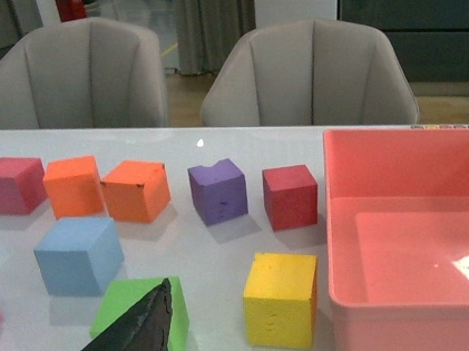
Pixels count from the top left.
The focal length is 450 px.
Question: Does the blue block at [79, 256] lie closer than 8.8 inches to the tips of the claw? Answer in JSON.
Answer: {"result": false}

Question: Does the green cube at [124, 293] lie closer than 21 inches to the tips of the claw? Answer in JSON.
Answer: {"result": true}

